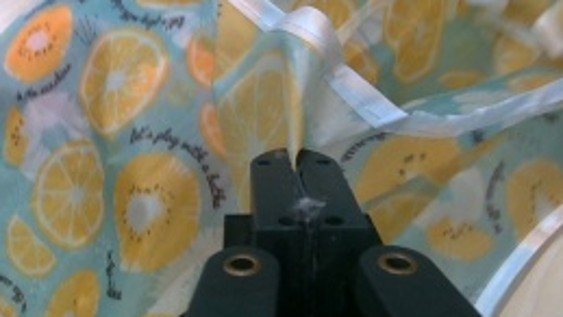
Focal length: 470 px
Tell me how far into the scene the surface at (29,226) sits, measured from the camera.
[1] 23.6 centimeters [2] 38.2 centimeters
[1]
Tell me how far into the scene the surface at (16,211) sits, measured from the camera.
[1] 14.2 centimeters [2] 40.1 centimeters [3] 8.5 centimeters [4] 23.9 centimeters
[4]
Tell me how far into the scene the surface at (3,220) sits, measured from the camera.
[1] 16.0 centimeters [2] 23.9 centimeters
[2]
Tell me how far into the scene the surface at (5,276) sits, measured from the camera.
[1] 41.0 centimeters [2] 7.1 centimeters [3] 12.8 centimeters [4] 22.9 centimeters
[4]
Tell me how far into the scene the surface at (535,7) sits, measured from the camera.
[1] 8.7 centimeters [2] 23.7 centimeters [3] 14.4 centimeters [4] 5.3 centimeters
[2]
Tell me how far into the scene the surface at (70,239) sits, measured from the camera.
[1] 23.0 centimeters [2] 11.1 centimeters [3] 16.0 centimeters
[1]
